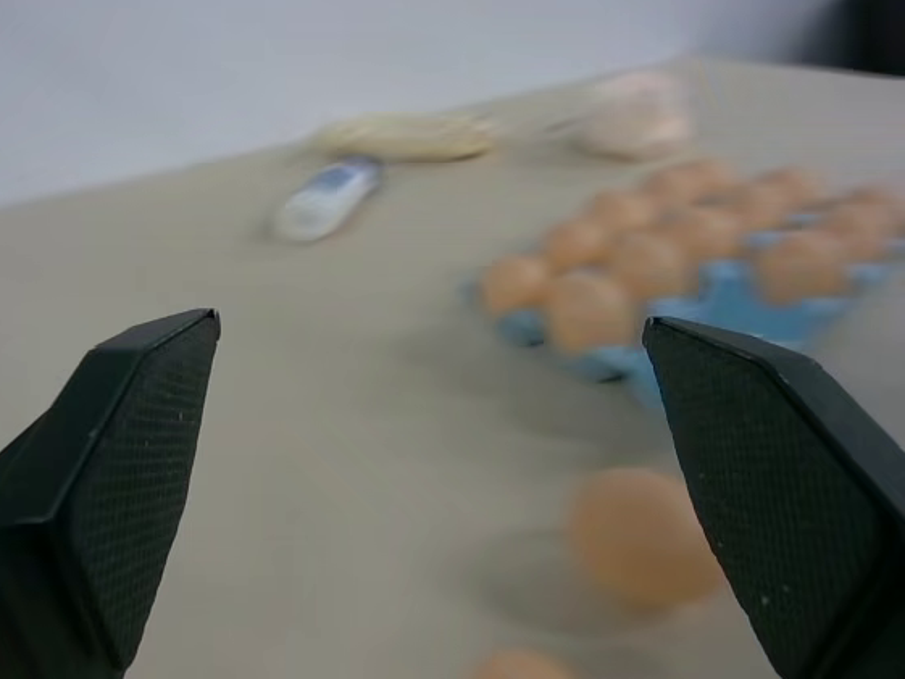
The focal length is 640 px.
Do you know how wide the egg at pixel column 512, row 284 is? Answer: 0.035m.
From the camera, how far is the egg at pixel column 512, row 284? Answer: 0.303m.
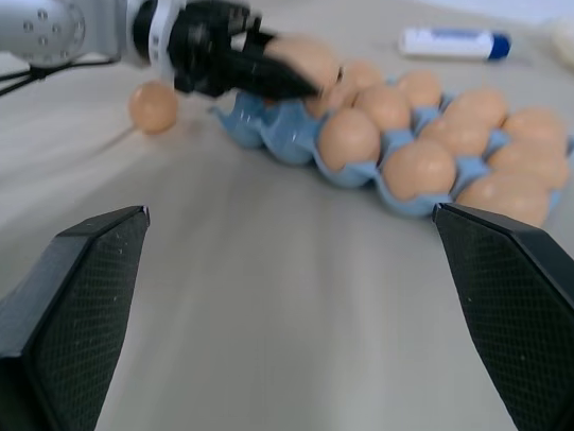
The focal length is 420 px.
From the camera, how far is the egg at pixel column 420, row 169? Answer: 0.245m.
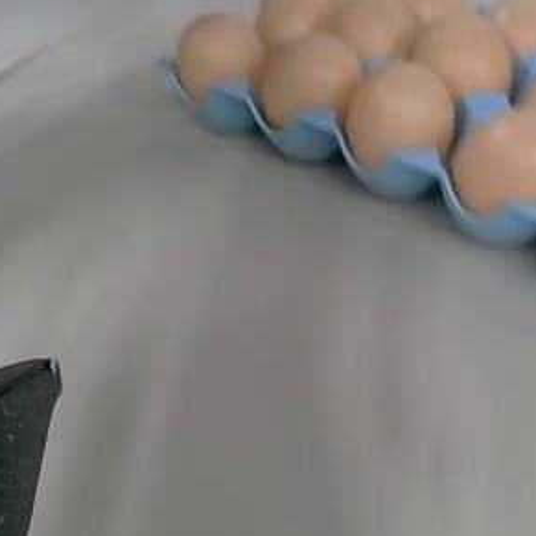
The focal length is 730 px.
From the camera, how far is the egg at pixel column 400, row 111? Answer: 0.269m.
